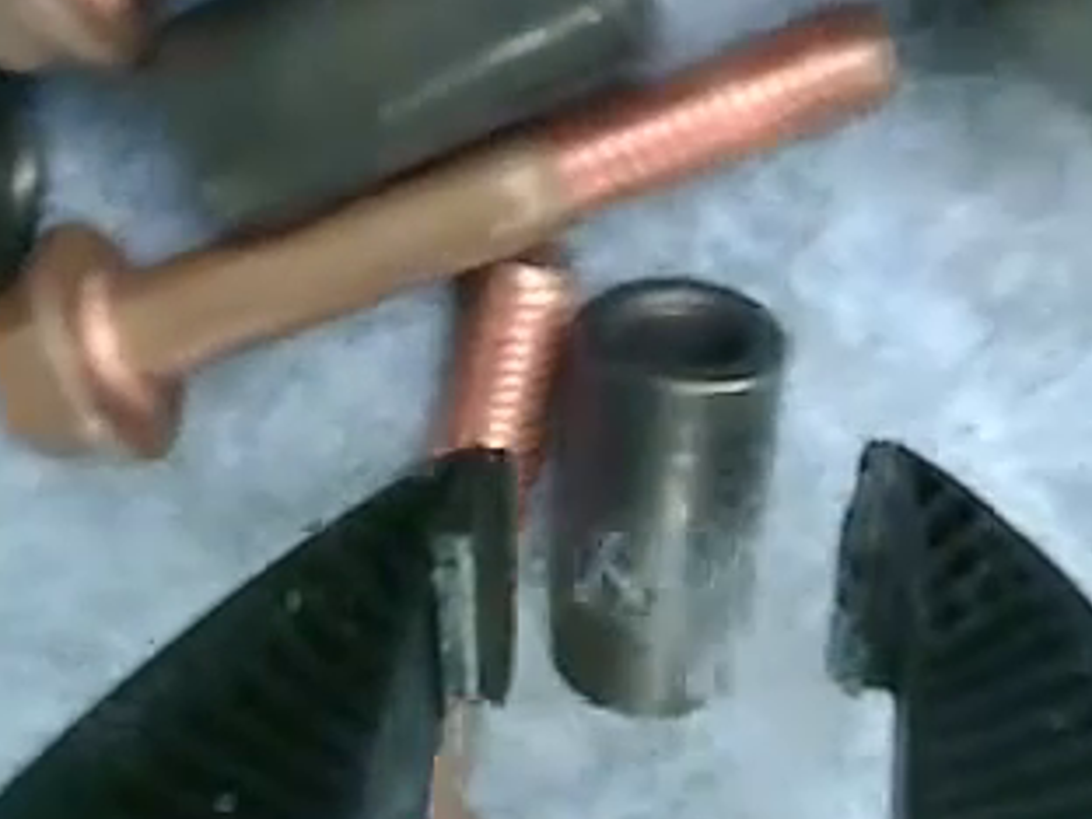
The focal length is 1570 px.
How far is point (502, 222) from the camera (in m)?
0.123
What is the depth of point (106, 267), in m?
0.125
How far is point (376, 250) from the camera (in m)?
0.123
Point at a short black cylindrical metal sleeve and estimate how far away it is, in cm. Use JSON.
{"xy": [481, 5], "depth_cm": 11.0}
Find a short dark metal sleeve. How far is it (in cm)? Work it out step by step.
Location: (677, 362)
Edge pixels: (629, 713), (685, 283)
Apparent size = √((685 - 629)² + (713 - 283)²) = 434 px
Actual size ≈ 3.7 cm
Depth = focal length · actual size / apparent size = 1570 · 3.7 / 434 = 13.4 cm
